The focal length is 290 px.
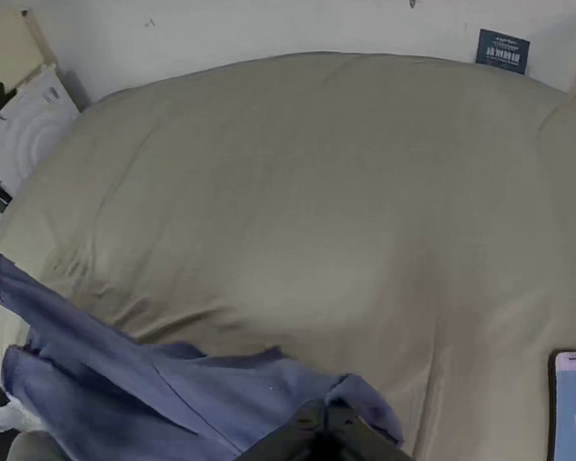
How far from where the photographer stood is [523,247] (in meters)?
0.28

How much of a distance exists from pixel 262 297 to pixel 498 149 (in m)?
0.46

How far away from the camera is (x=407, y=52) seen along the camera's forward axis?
0.79m

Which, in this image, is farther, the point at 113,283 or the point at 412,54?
the point at 412,54

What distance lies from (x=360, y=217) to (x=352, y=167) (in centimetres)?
10.1

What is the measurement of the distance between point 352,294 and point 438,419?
0.528ft

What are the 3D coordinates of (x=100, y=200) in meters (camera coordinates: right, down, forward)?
(-0.409, -0.079, 0.546)

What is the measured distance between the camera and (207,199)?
0.45 metres

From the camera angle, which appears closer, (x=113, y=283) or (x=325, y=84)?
(x=113, y=283)

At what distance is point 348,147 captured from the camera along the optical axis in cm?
45.9

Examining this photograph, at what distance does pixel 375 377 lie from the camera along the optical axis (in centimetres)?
24.1

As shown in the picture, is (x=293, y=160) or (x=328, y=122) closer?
(x=293, y=160)

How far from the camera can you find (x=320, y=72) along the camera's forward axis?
71.1 centimetres

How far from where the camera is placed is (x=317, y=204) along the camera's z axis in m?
0.39

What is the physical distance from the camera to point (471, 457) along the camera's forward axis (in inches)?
6.57

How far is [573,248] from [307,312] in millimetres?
378

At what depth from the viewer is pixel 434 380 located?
224 mm

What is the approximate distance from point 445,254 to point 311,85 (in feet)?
1.79

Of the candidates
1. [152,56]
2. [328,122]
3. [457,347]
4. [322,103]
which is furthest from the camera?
[152,56]

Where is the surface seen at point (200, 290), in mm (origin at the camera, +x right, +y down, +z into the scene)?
(-112, 72, 346)

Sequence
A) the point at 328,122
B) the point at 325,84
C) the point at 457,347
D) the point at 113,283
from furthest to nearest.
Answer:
the point at 325,84, the point at 328,122, the point at 113,283, the point at 457,347

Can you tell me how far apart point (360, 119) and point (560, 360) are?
502 mm

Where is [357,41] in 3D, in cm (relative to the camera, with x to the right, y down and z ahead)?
(20.3, -64.8, 82.4)
